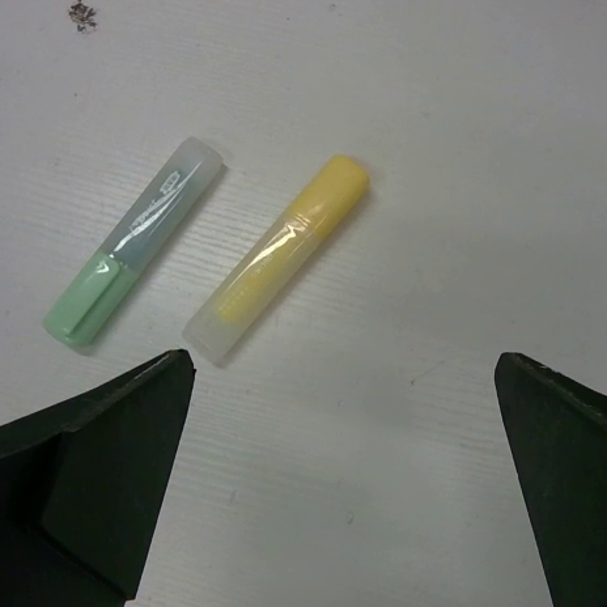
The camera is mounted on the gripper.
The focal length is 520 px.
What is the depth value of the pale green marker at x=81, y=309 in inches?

9.2

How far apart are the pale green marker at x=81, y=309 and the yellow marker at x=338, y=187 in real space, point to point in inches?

5.2

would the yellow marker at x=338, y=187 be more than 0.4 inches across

yes

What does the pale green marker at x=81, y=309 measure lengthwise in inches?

4.5

